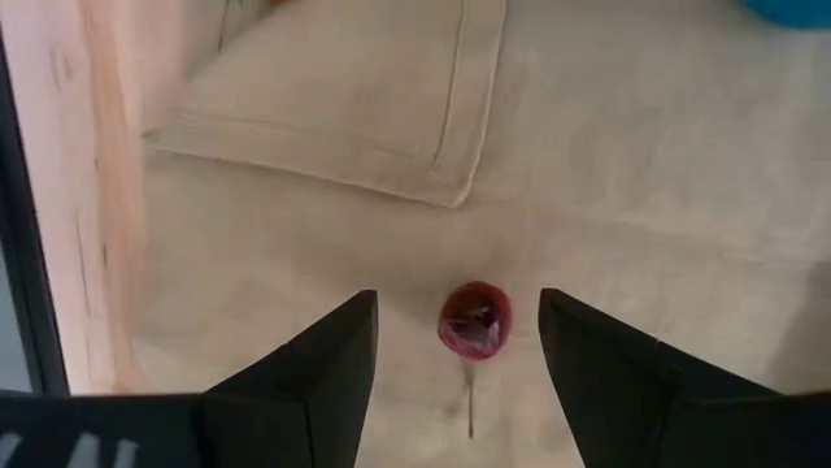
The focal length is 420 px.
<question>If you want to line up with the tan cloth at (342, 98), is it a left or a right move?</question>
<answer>left</answer>
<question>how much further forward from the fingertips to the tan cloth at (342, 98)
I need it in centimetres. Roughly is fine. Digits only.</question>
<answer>4</answer>
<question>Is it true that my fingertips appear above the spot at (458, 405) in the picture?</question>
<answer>yes</answer>
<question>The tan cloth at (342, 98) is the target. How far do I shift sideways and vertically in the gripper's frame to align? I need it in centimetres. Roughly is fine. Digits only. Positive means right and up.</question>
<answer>-4, 5</answer>
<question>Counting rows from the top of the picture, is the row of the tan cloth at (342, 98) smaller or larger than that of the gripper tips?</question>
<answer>smaller</answer>
